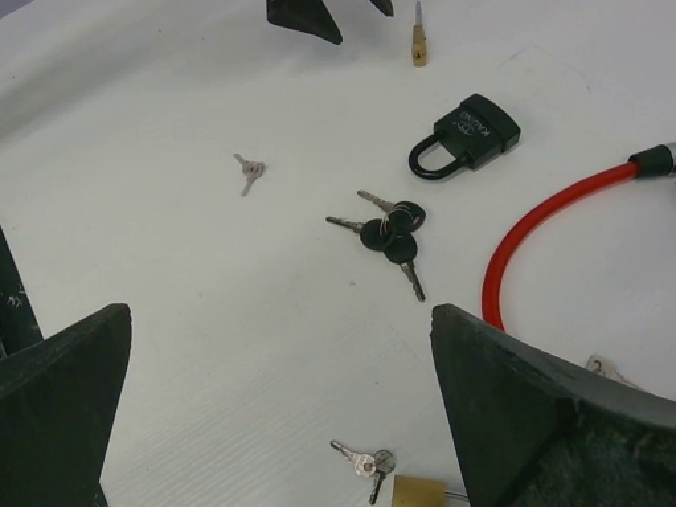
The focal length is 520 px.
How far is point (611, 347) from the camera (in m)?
0.35
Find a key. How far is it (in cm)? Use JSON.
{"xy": [363, 463], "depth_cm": 34.1}
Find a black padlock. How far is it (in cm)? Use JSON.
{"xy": [478, 130], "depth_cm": 42.8}
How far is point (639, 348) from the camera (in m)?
0.34
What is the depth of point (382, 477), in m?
0.34
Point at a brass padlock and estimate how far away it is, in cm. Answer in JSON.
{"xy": [418, 501], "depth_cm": 31.6}
